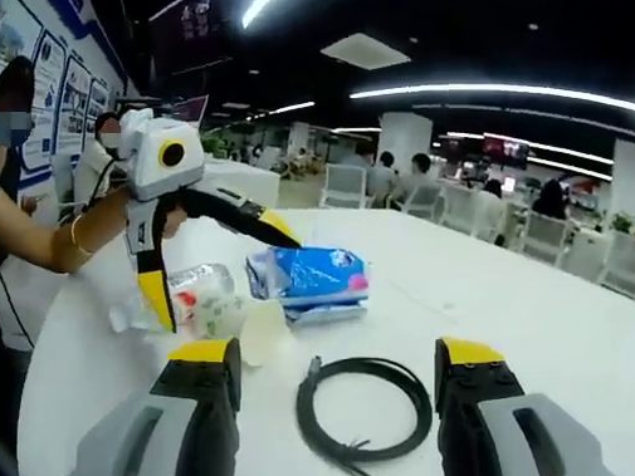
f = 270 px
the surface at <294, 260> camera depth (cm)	35.2
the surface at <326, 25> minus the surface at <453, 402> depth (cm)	259.3
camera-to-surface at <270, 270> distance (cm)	38.5
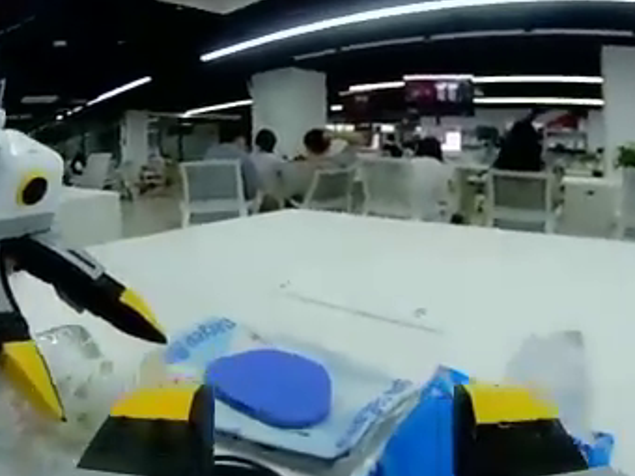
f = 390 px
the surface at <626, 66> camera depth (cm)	334.8
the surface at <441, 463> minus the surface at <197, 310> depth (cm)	-32.9
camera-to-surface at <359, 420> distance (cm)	24.5
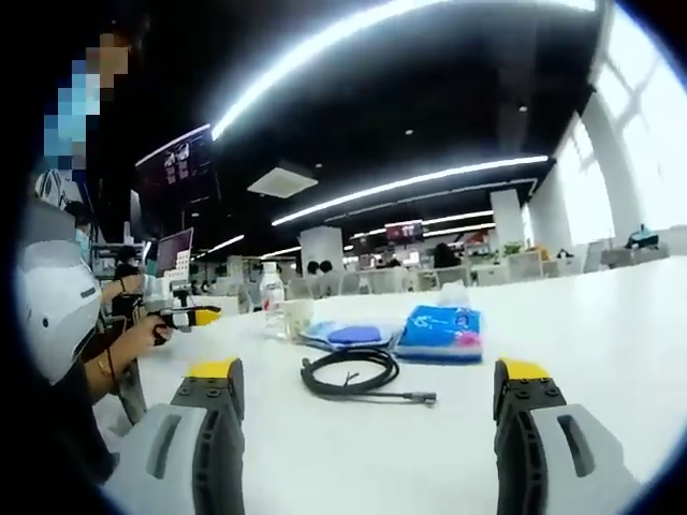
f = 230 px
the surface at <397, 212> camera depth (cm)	530.4
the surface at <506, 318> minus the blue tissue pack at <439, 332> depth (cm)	14.1
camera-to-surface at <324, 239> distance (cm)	521.7
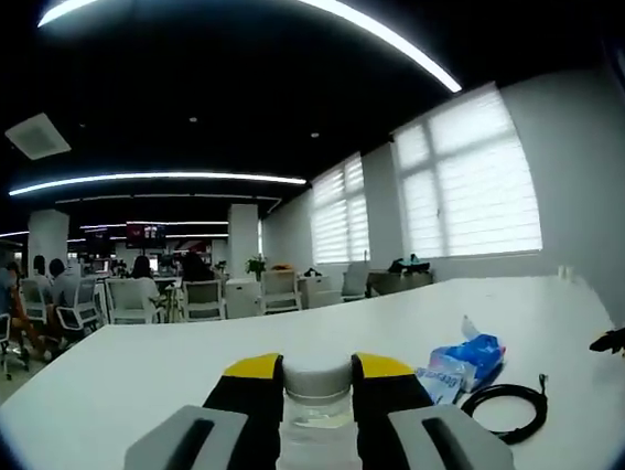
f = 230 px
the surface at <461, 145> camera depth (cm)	200.2
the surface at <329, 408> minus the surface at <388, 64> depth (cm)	-181.9
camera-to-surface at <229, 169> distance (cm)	397.0
